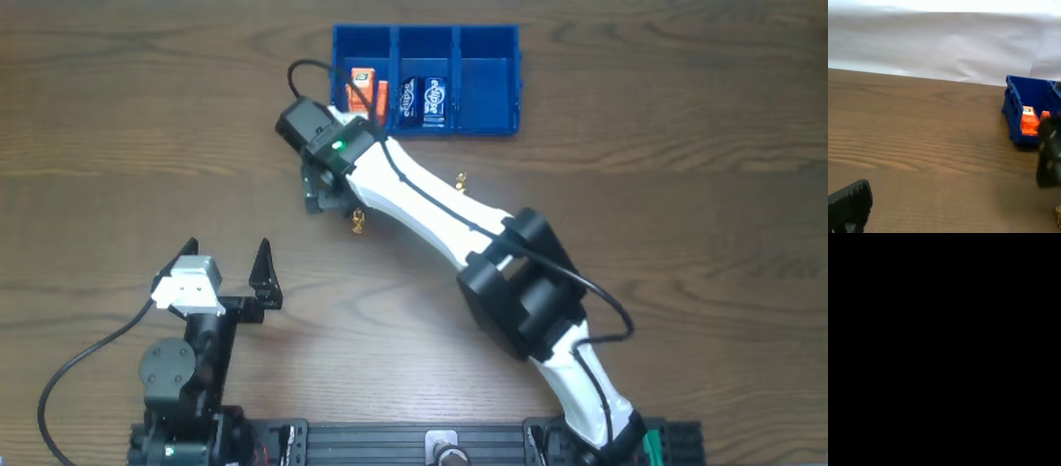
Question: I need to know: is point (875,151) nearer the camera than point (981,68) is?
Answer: Yes

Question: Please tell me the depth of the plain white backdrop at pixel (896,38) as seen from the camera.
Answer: About 0.594 meters

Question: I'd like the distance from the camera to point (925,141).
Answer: About 0.390 meters

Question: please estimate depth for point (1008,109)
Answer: About 0.444 meters

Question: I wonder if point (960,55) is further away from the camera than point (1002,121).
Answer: Yes

